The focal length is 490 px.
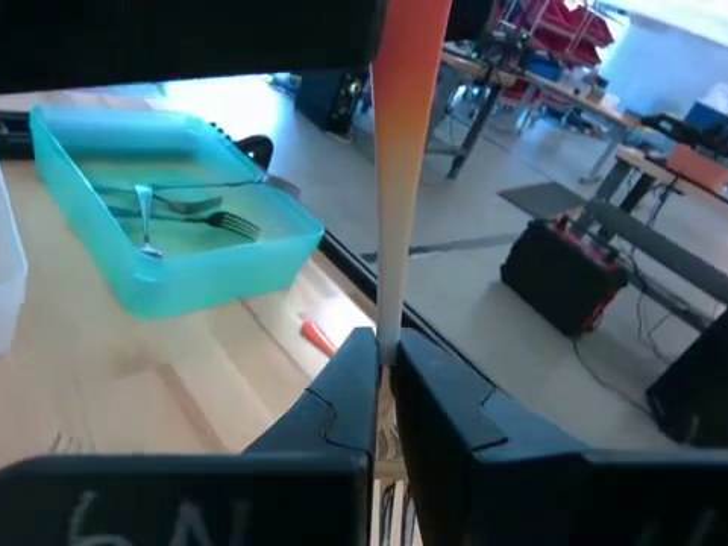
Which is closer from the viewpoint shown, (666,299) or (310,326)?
(310,326)

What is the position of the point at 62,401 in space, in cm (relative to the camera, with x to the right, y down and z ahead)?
(-18.8, 8.0, 30.2)

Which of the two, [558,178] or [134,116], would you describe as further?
[558,178]

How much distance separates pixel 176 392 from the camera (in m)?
0.34

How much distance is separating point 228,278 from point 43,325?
0.14 meters

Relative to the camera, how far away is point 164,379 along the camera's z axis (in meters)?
0.34

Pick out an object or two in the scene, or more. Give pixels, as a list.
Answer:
- slim red-handled metal fork (399,152)

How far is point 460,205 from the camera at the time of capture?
3441mm

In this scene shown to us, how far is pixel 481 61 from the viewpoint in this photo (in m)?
3.26

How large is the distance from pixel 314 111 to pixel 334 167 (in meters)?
0.75

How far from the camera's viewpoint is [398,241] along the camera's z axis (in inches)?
3.56

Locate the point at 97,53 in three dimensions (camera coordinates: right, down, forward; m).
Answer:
(-0.043, -0.035, 0.077)

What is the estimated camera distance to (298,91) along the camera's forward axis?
3795 millimetres

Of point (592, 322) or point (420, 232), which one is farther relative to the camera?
point (420, 232)

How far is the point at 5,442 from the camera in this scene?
27.0cm

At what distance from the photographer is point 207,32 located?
0.07 meters

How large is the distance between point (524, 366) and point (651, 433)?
576mm

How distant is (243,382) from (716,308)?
295.2cm
